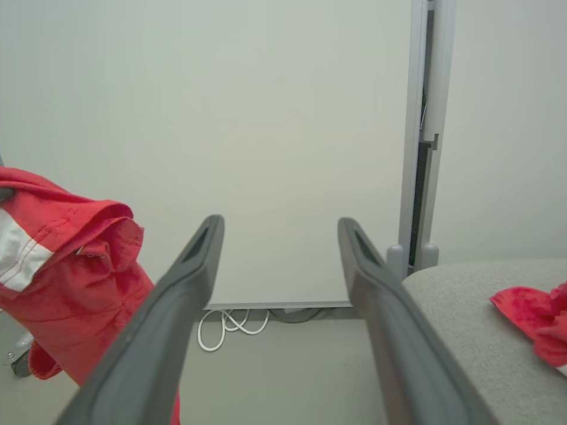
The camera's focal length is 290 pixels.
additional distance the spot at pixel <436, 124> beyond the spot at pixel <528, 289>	28.9 cm
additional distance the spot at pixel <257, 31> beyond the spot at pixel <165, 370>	48.7 cm
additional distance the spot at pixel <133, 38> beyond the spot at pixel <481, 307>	24.2 cm
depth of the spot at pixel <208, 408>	60.6 cm
